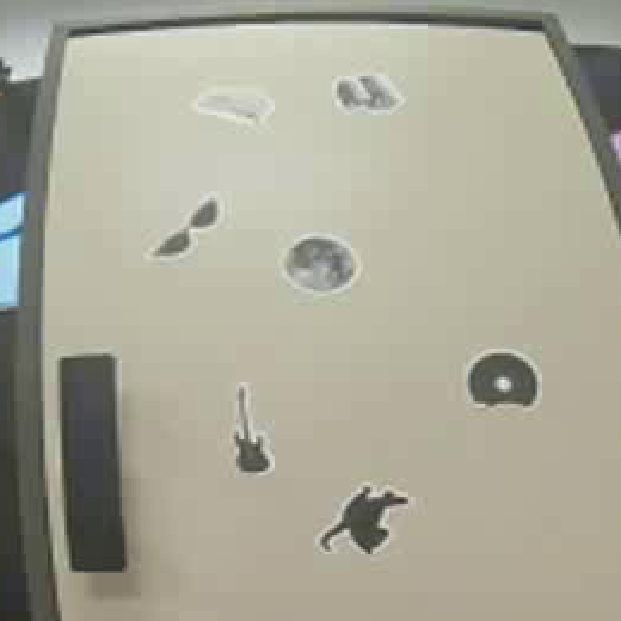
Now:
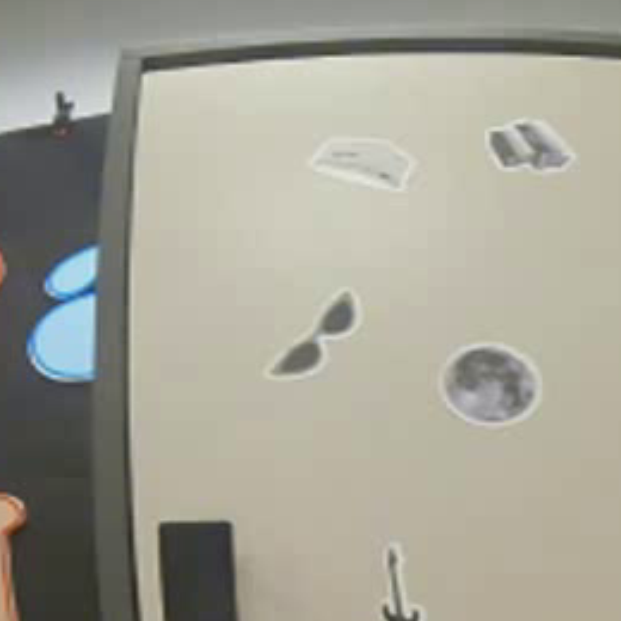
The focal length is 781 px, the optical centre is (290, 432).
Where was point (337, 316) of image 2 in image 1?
[205, 214]
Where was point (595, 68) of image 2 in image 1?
[435, 33]
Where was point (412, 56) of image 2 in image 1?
[283, 25]
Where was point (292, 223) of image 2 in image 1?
[176, 151]
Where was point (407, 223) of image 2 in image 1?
[265, 151]
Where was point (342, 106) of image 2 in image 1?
[223, 64]
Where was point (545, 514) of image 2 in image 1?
[362, 366]
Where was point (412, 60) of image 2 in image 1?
[283, 28]
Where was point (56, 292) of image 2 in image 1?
out of view
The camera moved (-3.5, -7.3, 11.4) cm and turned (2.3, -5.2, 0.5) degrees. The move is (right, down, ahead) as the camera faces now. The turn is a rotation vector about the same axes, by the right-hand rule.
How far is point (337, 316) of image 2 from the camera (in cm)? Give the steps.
Match in image 1: (205, 214)
Lens distortion: too large to triangulate
Estimated depth ≈ 38.9 cm
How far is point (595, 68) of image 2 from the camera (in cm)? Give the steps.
Match in image 1: (435, 33)
Lens distortion: too large to triangulate
Estimated depth ≈ 41.8 cm
